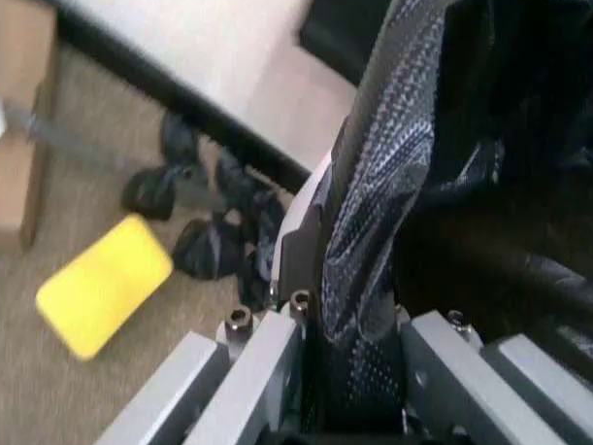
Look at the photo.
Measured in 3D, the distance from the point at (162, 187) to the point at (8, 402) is 7.9 inches.
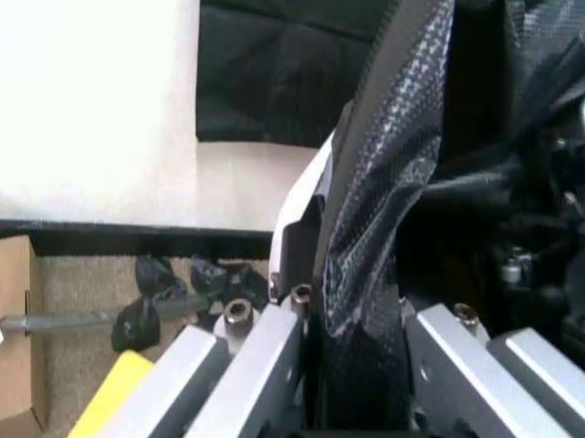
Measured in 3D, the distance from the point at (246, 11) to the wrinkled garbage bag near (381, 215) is 12.2 inches.
